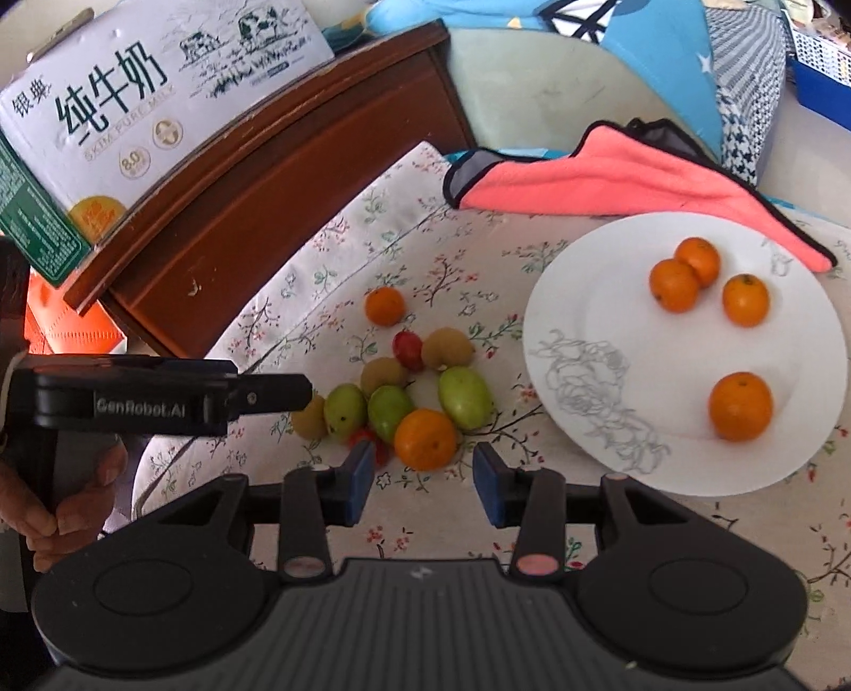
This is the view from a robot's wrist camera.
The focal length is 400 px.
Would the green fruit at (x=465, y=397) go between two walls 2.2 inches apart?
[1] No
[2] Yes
[2]
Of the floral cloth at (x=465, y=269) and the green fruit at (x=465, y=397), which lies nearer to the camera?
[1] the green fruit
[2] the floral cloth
[1]
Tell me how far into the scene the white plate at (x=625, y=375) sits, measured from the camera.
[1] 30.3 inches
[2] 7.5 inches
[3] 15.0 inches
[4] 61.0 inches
[2]
